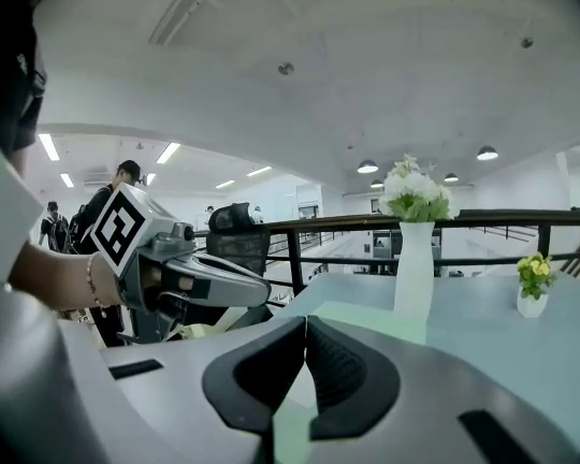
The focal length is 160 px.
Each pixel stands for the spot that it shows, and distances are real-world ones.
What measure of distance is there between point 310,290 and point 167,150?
4340 mm

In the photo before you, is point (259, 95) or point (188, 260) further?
point (259, 95)

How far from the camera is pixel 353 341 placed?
0.219 feet

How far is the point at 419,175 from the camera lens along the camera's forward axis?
23.7 cm

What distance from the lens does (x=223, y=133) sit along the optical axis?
7.690 feet

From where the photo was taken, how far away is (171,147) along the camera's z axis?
3004 mm

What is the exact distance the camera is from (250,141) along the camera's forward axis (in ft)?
9.153

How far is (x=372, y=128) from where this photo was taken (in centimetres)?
326.7

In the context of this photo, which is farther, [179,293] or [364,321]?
[364,321]

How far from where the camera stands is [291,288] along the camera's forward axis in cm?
109.1

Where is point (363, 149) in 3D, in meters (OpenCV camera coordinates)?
(2.046, -2.379, 4.075)

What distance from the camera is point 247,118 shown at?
97.93 inches

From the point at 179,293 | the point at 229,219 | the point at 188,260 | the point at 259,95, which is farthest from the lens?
the point at 259,95

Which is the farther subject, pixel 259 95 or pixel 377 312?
pixel 259 95

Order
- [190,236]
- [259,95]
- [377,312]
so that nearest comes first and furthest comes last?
[190,236] → [377,312] → [259,95]

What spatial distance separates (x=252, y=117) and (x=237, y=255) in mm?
2664

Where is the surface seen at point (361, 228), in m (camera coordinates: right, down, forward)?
(0.349, -0.020, 0.747)

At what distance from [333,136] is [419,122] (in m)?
2.169

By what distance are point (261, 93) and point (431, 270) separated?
330.3cm

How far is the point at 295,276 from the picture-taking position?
1.034m

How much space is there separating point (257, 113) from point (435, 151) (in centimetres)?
487.2

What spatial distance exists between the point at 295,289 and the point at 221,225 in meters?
0.652

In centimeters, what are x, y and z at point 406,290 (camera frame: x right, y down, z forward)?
(27.1, 13.7, 30.9)
